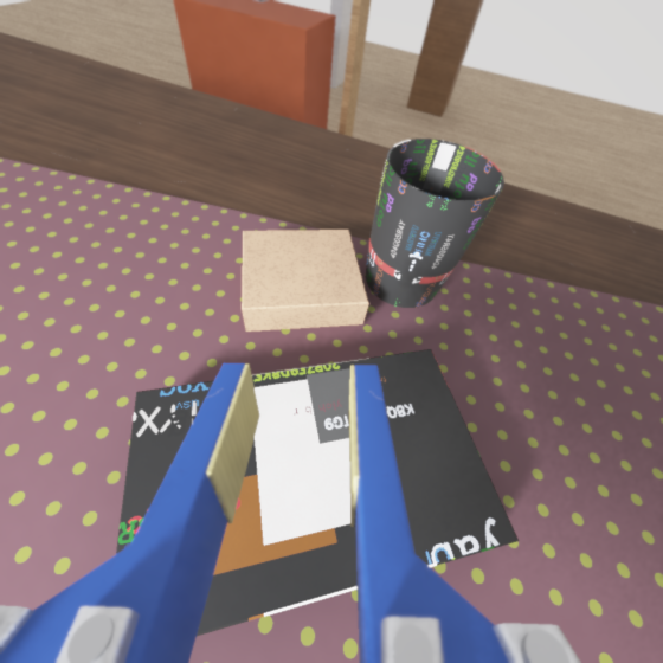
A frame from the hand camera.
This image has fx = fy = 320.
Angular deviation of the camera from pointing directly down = 36 deg
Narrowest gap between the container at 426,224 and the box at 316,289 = 9mm
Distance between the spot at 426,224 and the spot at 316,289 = 72mm
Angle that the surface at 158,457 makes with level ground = 0 deg
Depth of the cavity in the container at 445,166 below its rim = 83mm
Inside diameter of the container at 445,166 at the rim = 61mm
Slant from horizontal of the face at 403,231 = 89 deg
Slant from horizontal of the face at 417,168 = 89 deg
